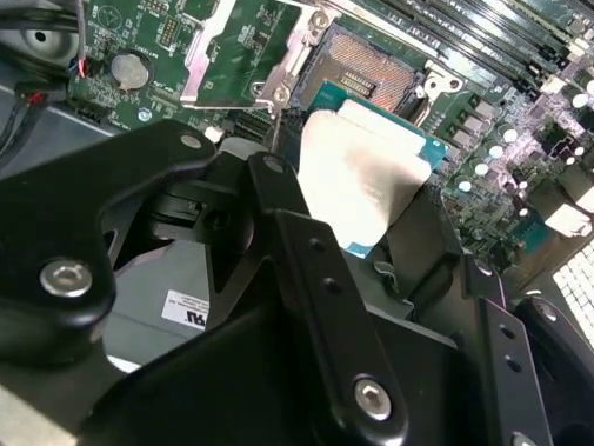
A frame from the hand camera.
Input: Estimate the distance between the camera and the thin silvery cpu cover at pixel column 192, row 66.
(A) 12 inches
(B) 5 inches
(C) 8 inches
Output: (C)
Input: Depth-wise, which is further back, the spot at column 221, row 159 or the spot at column 371, row 385?
(A) the spot at column 371, row 385
(B) the spot at column 221, row 159
Output: (B)
Input: Guess how far the spot at column 340, row 82 is from the lens.
(A) 10 inches
(B) 22 inches
Output: (A)
Input: Is the spot at column 534, row 346 nearer to the point the photo was taken from than the spot at column 332, row 444?
(A) Yes
(B) No
Output: (B)
